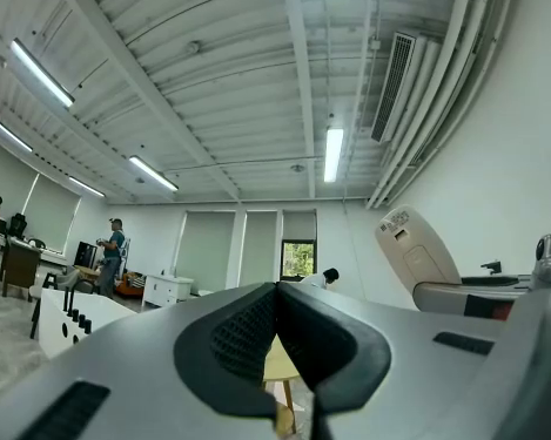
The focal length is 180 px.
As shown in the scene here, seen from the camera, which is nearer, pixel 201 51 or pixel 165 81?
pixel 201 51

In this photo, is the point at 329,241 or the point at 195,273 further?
the point at 195,273

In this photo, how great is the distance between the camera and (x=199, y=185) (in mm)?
4248

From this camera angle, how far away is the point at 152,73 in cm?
143.5

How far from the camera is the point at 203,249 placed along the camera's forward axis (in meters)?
4.602

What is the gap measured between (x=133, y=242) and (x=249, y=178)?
468.8 cm

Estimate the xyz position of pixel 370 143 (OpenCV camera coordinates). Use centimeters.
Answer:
(151.2, -117.7, 245.0)

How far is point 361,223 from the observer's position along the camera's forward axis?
12.694 ft

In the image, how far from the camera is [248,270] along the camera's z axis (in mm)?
4226

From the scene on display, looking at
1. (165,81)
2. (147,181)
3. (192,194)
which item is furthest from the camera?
(192,194)

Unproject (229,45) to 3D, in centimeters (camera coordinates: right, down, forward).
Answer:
(-45.5, -169.6, 122.8)

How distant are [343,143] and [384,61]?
4.470 ft

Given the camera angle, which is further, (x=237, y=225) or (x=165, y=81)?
(x=237, y=225)

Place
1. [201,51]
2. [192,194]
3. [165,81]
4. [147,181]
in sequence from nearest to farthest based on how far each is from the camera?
[201,51] < [165,81] < [147,181] < [192,194]

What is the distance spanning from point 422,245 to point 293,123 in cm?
248.5

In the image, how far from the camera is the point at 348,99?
5.773ft

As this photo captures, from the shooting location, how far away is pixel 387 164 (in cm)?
266.6

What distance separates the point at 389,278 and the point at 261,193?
350.7 centimetres

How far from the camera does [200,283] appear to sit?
4.334m

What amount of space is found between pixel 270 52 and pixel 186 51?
0.902 meters

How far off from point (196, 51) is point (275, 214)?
3701 millimetres

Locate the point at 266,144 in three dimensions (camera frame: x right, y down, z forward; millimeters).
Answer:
(-153, -1209, 2698)

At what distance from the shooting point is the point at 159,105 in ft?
5.743
